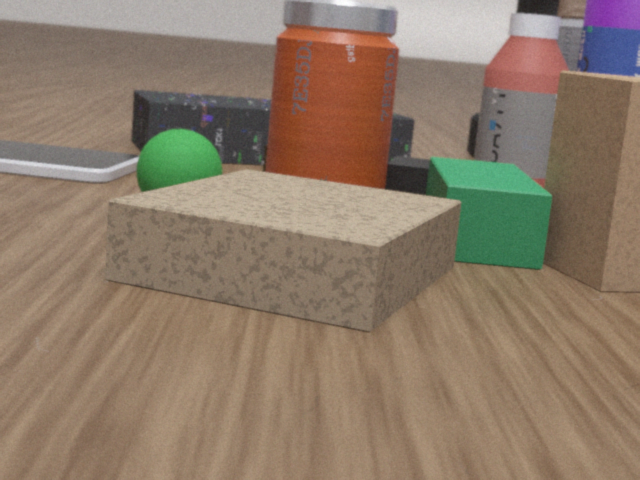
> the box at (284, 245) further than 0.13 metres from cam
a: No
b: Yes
b
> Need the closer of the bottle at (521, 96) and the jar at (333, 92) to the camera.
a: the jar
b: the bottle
a
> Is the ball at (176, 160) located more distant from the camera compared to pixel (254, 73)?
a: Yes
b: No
b
